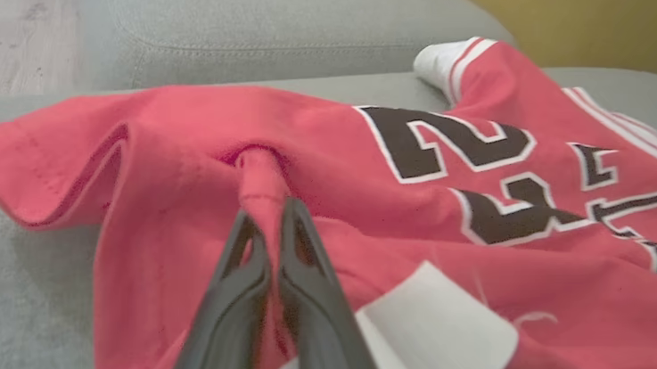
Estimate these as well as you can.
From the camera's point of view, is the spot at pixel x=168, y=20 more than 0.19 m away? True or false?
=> True.
